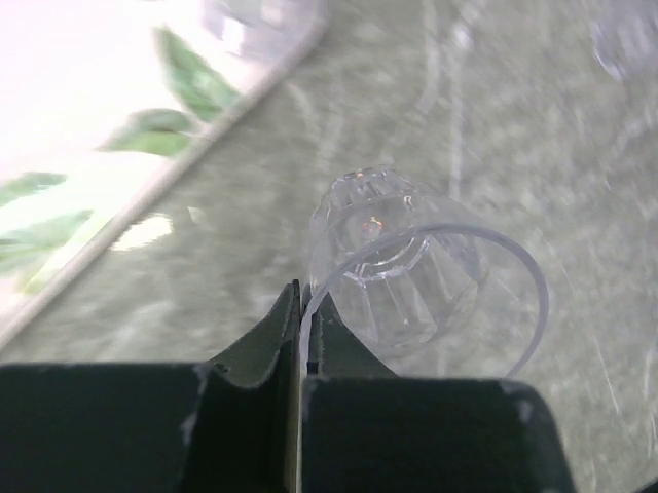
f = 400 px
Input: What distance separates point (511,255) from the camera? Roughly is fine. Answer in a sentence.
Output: Point (511,255) lies at roughly 33 cm from the camera.
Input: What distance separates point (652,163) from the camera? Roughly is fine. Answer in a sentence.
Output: Point (652,163) lies at roughly 37 cm from the camera.
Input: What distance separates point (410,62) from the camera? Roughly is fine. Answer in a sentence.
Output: Point (410,62) lies at roughly 30 cm from the camera.
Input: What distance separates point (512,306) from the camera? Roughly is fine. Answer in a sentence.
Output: Point (512,306) lies at roughly 33 cm from the camera.
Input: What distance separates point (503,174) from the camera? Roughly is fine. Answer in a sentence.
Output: Point (503,174) lies at roughly 32 cm from the camera.
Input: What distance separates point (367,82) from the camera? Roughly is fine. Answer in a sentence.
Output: Point (367,82) lies at roughly 29 cm from the camera.
